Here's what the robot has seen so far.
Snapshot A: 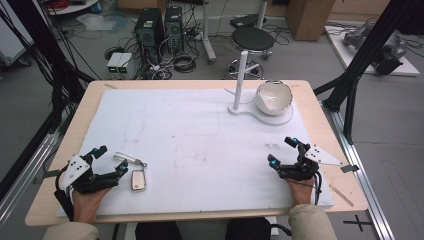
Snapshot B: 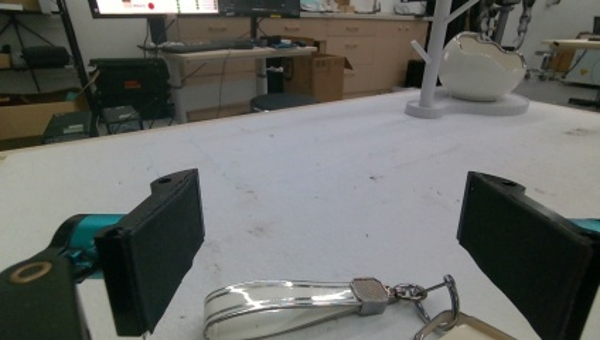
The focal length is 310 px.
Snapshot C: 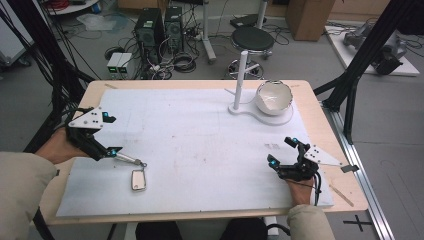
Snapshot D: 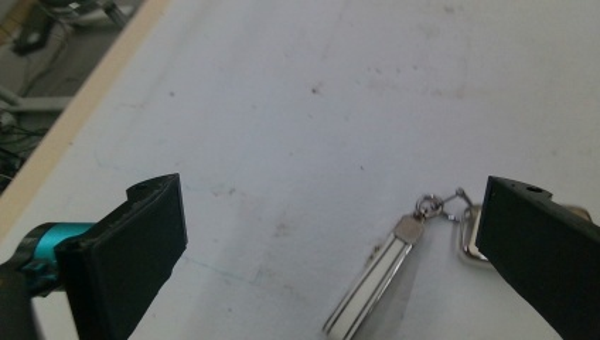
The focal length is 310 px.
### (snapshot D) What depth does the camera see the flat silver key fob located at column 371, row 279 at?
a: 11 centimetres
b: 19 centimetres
b: 19 centimetres

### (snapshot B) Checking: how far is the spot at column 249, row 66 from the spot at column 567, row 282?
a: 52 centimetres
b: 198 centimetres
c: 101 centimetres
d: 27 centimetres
b: 198 centimetres

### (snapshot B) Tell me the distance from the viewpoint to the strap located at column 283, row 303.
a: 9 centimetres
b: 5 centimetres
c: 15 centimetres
c: 15 centimetres

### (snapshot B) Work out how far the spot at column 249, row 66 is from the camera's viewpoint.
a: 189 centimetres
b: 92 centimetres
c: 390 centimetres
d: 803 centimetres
a: 189 centimetres

